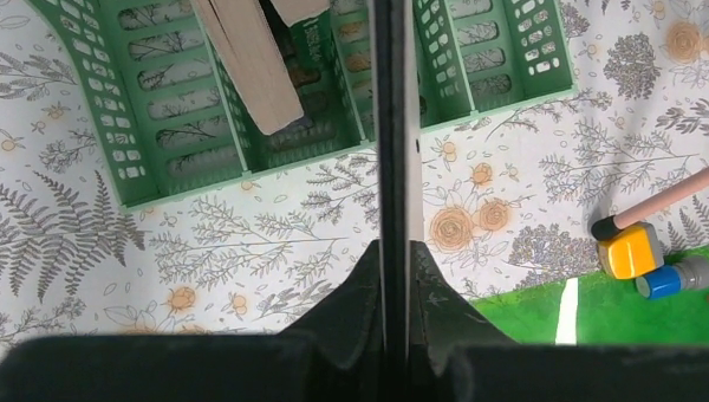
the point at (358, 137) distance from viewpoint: 16 inches
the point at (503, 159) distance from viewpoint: 18 inches
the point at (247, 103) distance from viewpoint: 9 inches
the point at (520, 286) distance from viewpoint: 18 inches
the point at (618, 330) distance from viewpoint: 19 inches
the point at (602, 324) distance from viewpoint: 19 inches
